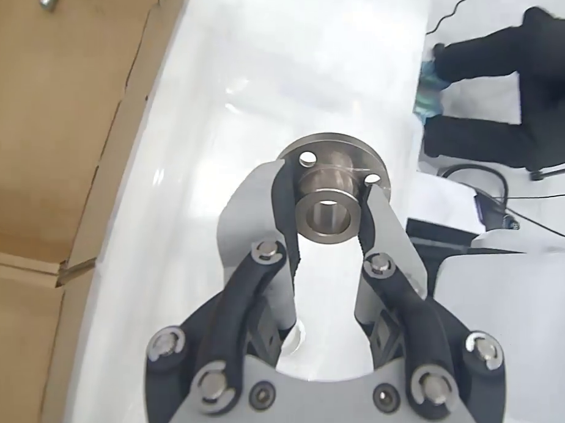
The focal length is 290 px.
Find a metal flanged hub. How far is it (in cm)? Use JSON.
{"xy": [335, 167], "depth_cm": 11.8}
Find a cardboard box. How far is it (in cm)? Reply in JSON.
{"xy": [44, 97], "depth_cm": 24.5}
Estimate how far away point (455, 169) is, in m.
1.26
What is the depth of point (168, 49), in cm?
28.4
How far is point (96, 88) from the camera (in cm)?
25.9
